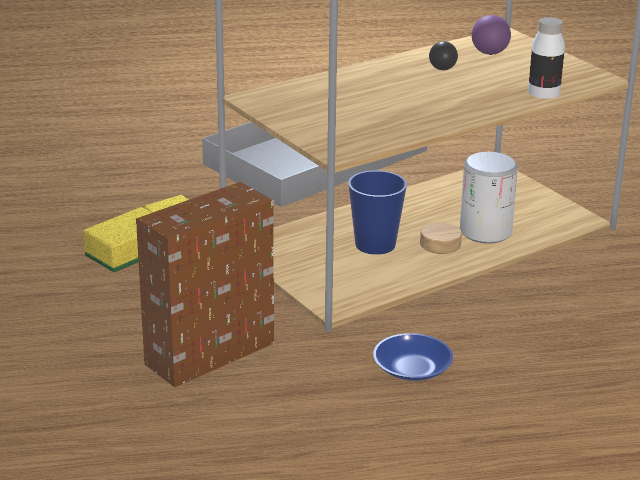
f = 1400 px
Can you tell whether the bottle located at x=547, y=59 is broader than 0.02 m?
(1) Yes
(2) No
1
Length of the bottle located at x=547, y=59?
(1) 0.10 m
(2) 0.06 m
1
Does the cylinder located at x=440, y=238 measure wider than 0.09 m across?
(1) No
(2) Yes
1
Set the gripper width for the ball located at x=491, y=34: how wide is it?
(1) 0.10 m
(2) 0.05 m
2
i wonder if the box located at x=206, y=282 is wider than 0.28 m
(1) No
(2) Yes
1
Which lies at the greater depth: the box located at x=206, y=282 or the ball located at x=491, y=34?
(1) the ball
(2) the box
1
